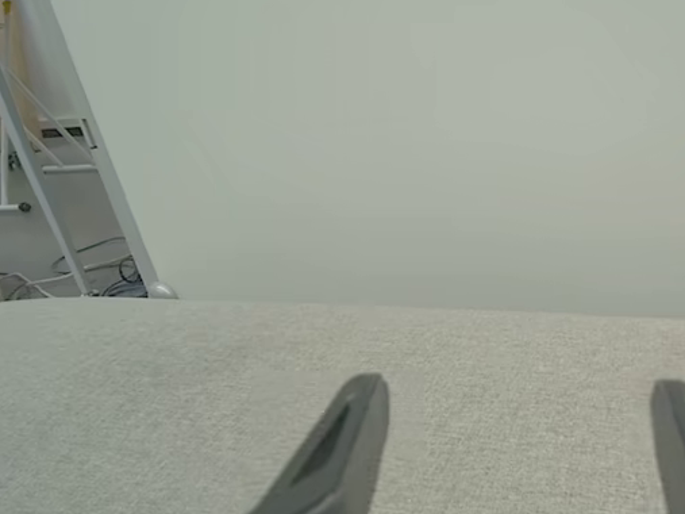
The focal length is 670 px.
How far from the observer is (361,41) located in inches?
25.52

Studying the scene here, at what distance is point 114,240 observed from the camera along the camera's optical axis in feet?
6.556

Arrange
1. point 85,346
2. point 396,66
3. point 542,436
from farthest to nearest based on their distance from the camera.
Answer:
point 396,66
point 85,346
point 542,436

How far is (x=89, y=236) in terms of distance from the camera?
2093mm

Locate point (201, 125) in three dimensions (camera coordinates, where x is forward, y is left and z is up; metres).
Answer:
(0.789, 0.145, 0.140)

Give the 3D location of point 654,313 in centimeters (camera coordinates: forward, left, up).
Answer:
(60.4, -30.3, -5.2)

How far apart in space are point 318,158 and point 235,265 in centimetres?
20.1

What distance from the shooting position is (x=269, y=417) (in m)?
0.370

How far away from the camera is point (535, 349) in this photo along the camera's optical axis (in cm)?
38.8

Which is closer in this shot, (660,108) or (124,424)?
(124,424)

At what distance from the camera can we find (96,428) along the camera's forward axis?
0.399 meters

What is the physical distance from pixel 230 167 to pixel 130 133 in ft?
0.441

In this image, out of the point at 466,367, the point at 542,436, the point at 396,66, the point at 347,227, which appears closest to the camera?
the point at 542,436

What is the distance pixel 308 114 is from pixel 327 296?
0.213 metres

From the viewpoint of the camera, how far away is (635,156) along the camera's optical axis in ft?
1.837

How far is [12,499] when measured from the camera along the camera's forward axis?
356mm

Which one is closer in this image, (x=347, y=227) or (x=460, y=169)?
(x=460, y=169)

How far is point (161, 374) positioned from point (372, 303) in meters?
0.361

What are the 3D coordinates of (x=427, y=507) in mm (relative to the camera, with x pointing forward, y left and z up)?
(278, -36, -108)

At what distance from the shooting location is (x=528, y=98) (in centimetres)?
58.8

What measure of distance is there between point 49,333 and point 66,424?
159 mm

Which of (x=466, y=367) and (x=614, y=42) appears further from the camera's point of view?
(x=614, y=42)

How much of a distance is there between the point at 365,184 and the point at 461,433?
0.425m
